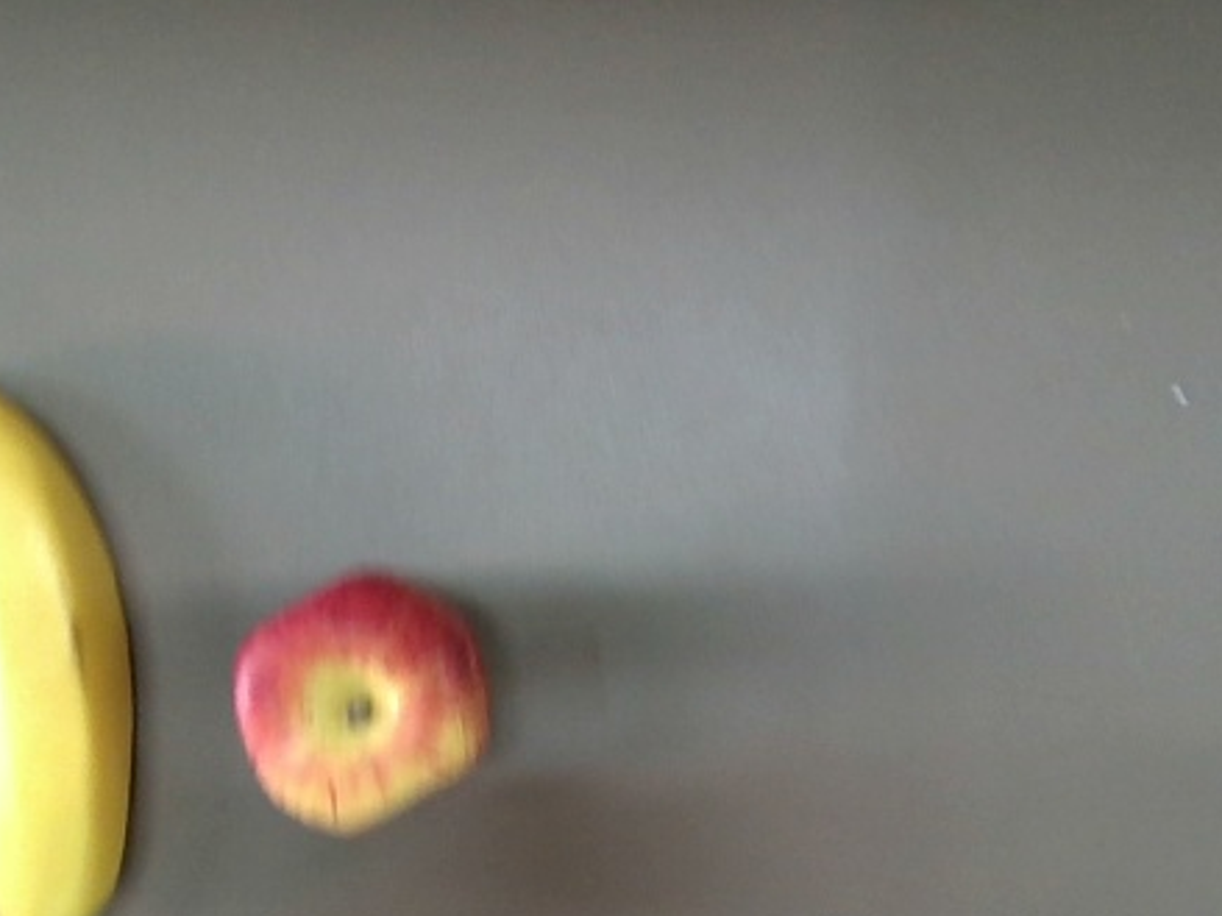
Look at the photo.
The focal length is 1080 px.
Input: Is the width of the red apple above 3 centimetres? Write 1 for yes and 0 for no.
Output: 1
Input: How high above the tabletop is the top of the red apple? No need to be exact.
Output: about 6 centimetres
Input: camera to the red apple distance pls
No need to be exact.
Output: about 29 centimetres
